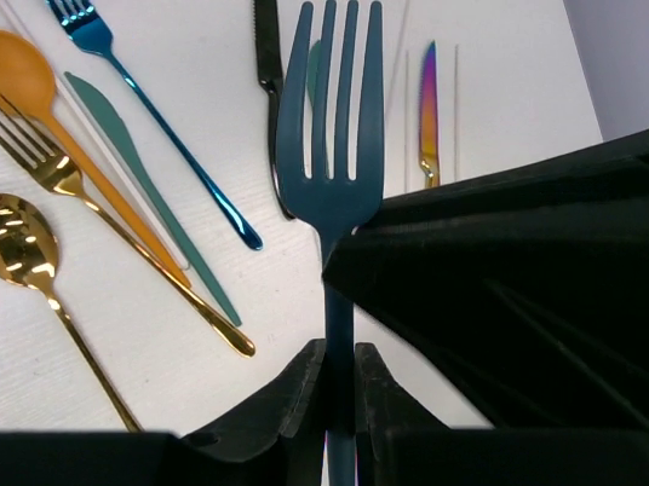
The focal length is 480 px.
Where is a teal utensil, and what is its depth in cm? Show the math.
Location: (107, 117)
Edge pixels: (79, 77), (236, 310)
Size in pixels = √((236 − 79)² + (310 − 77)²) = 281 px
Real size ≈ 17.3 cm
Distance = focal length × real size ÷ size in pixels = 480 × 17.3 ÷ 281 = 29.6 cm
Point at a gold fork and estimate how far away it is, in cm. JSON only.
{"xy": [53, 169], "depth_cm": 27.7}
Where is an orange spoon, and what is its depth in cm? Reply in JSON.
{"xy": [13, 69], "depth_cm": 26.0}
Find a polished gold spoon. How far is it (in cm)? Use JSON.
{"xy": [16, 238], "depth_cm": 25.3}
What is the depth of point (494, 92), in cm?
46.1
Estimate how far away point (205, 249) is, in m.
0.322
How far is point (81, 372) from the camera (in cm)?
28.5
